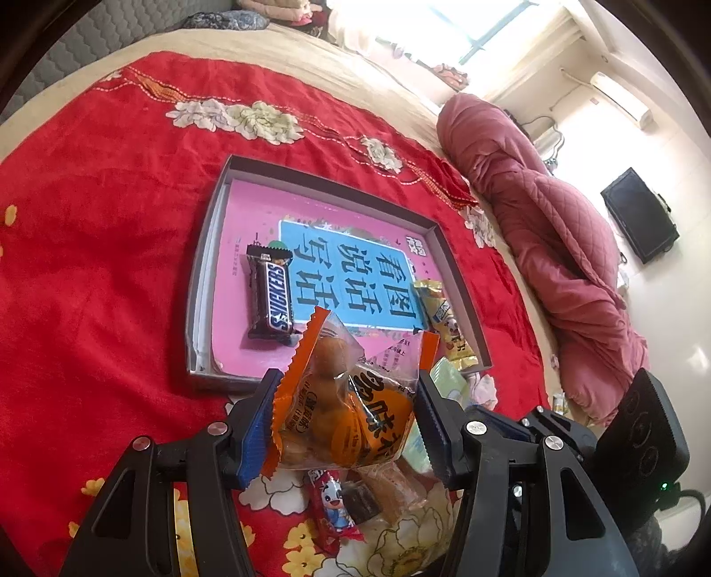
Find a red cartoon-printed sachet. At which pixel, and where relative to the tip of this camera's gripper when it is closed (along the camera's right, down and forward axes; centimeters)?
(328,499), offset (-1.4, 9.1, 1.3)

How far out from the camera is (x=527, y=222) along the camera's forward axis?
0.644 m

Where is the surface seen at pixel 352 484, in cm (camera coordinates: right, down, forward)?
(0.1, 13.0, 16.7)

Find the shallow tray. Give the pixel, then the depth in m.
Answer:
(337, 187), 0.303 m

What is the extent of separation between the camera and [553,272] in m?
0.549

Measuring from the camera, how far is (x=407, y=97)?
3.168 ft

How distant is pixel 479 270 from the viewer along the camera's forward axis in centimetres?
45.5

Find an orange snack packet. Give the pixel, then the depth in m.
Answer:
[350, 408], 0.094 m

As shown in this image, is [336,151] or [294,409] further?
[336,151]

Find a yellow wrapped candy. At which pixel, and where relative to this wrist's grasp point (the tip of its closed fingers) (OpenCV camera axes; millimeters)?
(444, 326), offset (101, -11, 150)

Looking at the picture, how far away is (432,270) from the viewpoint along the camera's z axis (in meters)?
0.362

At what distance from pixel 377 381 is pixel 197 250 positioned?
0.150m

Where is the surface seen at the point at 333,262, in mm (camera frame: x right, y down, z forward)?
(-16, -42, 273)

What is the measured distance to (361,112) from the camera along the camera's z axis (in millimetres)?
525

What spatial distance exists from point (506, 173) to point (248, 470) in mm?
866

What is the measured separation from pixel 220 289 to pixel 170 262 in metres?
0.048

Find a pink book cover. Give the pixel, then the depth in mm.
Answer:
(248, 212), 246 mm

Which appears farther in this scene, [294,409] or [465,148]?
[465,148]

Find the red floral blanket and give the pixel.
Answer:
(88, 266)

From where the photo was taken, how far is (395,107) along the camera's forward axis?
755 millimetres

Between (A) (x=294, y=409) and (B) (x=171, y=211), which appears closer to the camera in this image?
(A) (x=294, y=409)

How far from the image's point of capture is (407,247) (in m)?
0.360

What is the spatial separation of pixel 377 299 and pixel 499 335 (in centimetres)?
25.1
